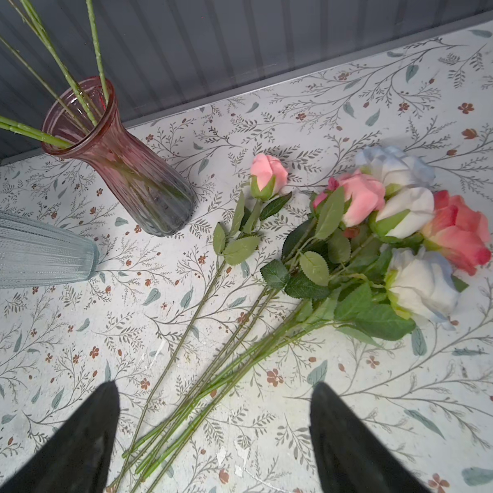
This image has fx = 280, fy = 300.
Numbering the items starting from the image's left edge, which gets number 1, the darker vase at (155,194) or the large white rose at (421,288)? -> The darker vase.
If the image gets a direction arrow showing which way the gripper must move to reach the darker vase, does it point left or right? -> Left.
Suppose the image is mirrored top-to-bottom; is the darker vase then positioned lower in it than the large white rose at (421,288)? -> Yes.
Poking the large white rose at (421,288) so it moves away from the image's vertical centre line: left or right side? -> Left.
